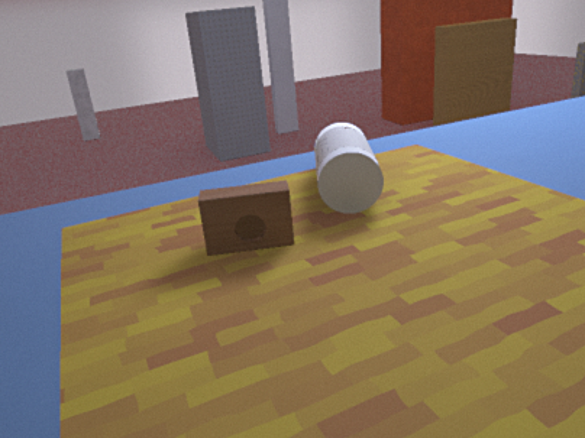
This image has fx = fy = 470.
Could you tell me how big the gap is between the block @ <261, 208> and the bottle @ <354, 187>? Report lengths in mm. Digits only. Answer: 35
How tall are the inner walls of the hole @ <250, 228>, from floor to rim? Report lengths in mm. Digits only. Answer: 5
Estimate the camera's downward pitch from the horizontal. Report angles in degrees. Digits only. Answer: 25
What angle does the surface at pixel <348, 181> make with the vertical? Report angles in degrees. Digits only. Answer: 0
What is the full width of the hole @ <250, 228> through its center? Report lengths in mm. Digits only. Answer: 21
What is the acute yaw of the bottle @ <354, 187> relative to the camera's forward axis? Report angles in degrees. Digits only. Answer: 3
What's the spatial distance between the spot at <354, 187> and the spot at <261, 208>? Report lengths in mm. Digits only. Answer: 85
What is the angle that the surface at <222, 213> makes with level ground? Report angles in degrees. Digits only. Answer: 90
